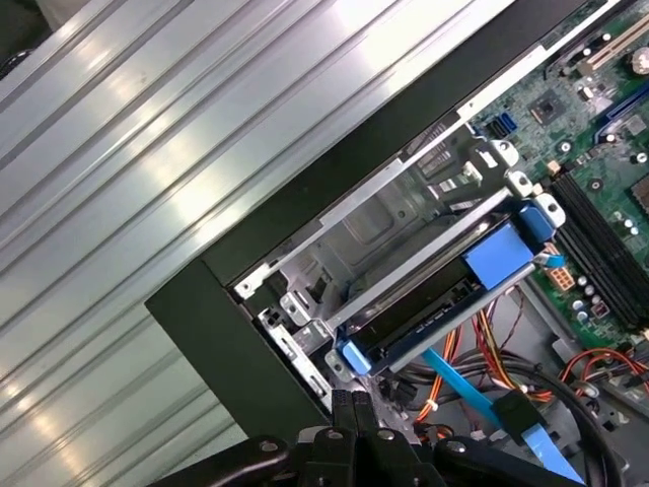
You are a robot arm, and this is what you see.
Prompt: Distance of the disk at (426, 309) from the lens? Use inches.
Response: ~7.7 in

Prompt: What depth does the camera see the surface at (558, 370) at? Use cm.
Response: ~34.0 cm

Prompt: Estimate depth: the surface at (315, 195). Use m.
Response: ~0.176 m

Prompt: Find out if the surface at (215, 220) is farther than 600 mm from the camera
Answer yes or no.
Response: no

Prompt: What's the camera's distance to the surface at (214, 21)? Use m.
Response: ~0.349 m

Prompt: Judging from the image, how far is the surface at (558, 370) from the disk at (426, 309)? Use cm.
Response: ~22.1 cm

